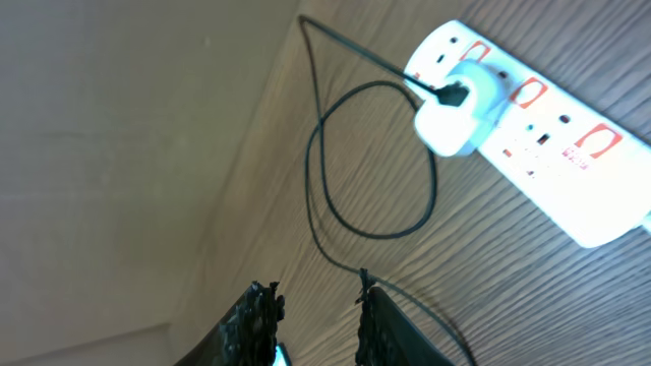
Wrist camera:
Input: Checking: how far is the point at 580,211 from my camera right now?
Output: 8.3 inches
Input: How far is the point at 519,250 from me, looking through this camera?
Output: 10.4 inches
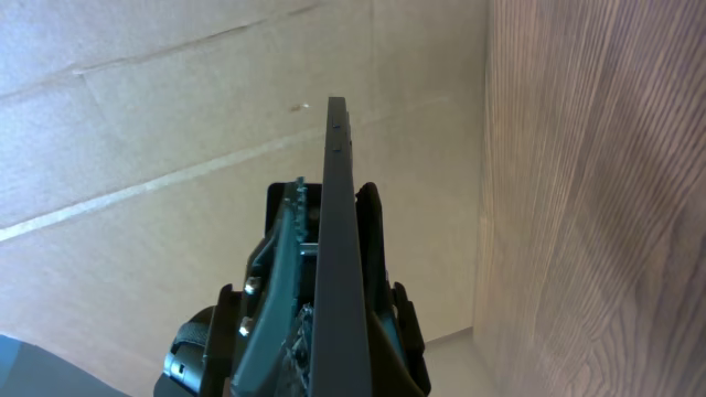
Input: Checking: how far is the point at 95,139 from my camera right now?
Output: 14.6 inches
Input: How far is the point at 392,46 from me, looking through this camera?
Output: 15.4 inches
